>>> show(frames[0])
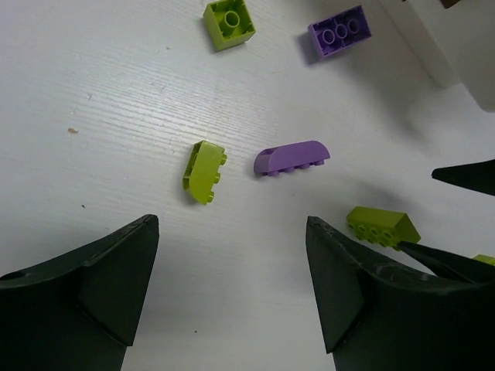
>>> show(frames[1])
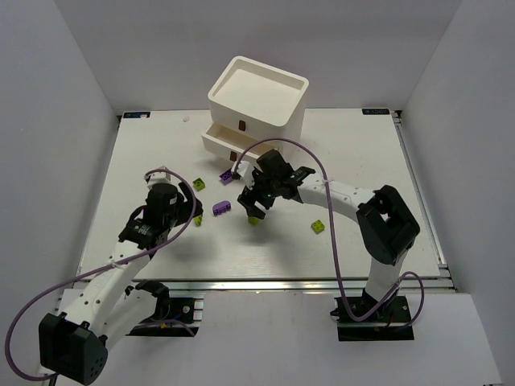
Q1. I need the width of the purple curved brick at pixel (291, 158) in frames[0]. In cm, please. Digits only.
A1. 2.3

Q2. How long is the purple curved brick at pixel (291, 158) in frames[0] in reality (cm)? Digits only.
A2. 6.8

